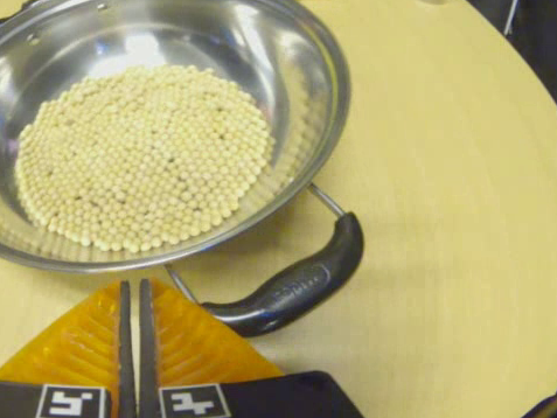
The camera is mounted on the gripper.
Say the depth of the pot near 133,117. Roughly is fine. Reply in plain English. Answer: The pot near 133,117 lies at roughly 0.25 m from the camera.
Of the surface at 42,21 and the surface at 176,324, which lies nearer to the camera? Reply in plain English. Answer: Between the surface at 42,21 and the surface at 176,324, the one closer to the camera is the surface at 176,324.
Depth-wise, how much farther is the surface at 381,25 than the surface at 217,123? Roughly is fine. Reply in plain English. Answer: The difference in camera distance, the surface at 381,25 minus the surface at 217,123, is 0.11 m.
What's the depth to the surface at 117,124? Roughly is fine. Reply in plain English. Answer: In camera coordinates, the surface at 117,124 has a depth of 0.25 m.
